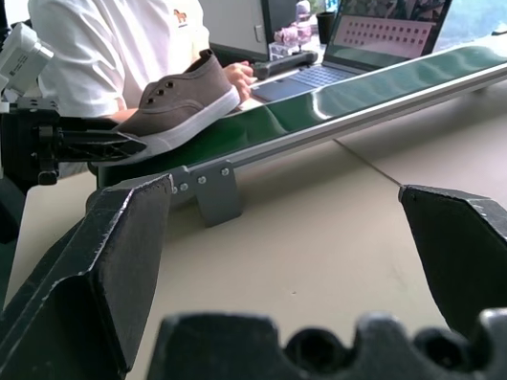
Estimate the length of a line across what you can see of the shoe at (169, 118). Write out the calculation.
True span ~ 6.6 cm
Opposite edges: (149, 85), (185, 142)
Apparent span = sqrt((185 - 149)**2 + (142 - 85)**2) = 67 px
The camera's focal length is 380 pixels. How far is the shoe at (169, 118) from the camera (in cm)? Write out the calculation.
Distance from the camera = focal length * true span / apparent span = 380 * 6.6 / 67 = 37.4 cm
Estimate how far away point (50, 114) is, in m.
0.315
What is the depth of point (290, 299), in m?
0.291
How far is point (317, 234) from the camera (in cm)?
34.9
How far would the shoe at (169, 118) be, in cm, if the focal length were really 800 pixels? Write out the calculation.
Distance from the camera = focal length * true span / apparent span = 800 * 6.6 / 67 = 78.8 cm
